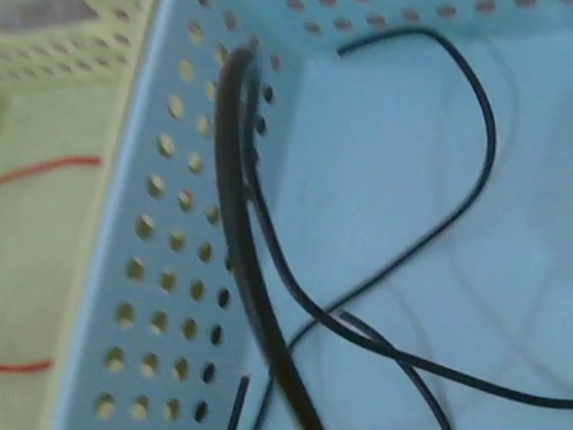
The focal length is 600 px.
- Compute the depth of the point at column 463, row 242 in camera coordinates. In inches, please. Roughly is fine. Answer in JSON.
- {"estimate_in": 9}
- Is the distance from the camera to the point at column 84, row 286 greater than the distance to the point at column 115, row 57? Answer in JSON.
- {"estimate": false}
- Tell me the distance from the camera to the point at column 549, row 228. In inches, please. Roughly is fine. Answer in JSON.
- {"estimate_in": 8}
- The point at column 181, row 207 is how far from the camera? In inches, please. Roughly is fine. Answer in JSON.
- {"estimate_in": 9}
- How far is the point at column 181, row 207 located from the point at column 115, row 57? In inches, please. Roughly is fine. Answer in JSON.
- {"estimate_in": 5}
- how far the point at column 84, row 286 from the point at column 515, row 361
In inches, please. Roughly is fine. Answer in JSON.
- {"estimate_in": 6}
